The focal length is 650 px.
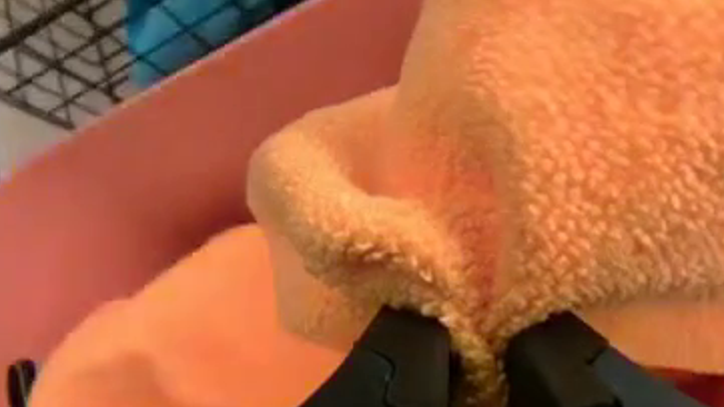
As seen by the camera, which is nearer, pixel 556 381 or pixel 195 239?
pixel 556 381

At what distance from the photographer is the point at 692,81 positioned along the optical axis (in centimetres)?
8.7

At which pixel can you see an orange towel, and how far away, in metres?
(642,161), 0.087 metres

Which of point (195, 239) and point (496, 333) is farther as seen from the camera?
point (195, 239)

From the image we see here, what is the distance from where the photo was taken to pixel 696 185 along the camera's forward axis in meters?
0.086

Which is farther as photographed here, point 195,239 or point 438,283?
point 195,239

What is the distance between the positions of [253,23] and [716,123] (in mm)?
298

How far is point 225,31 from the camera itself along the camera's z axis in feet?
1.148

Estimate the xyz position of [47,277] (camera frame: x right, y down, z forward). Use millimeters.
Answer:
(-132, 31, 286)

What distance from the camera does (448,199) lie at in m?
0.095

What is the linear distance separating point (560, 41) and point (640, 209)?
2.7cm

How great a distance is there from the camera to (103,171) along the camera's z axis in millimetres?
277

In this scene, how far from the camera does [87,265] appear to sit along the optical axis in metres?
0.296

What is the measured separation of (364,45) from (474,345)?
7.63 inches

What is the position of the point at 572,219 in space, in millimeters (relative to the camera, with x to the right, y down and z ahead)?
(28, 2, 85)

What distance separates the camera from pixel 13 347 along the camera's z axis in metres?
0.274

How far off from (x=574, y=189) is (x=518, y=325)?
2.0 cm

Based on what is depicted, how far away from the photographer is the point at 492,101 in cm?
9.2
